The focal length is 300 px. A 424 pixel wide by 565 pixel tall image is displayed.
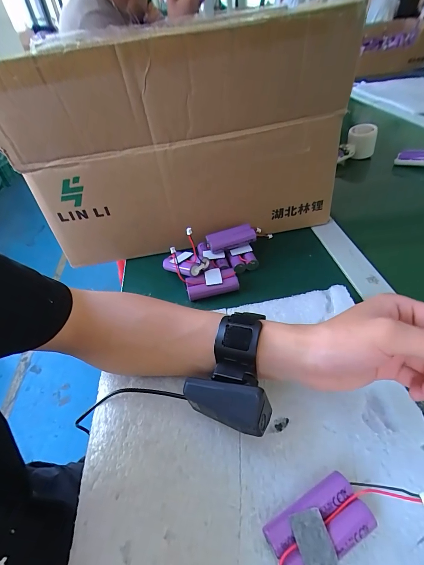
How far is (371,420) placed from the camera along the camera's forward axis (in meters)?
0.25

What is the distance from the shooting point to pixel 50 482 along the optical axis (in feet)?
1.25

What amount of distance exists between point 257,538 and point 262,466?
0.144 feet

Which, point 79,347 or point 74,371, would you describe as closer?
point 79,347

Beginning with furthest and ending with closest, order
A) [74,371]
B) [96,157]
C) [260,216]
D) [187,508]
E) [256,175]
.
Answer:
[74,371] → [260,216] → [256,175] → [96,157] → [187,508]

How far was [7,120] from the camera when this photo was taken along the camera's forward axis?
309 mm

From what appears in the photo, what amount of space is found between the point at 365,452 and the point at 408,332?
0.11 metres

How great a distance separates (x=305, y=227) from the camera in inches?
18.74

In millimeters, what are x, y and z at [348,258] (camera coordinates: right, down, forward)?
(192, -33, 420)

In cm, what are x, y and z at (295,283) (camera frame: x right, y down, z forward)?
(11.4, 0.2, 41.1)

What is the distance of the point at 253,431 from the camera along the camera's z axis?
0.22 m

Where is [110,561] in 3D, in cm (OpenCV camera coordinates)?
(-6.7, 18.5, 19.8)

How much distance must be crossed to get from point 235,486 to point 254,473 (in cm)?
1.7

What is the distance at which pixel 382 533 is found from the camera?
195 mm

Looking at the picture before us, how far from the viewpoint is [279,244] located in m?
0.47

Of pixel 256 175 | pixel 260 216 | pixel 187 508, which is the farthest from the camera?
pixel 260 216

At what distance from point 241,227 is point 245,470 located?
292mm

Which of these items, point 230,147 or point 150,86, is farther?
point 230,147

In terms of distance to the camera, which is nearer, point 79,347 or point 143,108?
point 79,347

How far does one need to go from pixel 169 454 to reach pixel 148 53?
1.172ft

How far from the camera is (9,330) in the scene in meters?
0.27

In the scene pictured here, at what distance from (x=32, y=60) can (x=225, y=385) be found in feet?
1.10

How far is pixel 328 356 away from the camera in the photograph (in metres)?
0.21
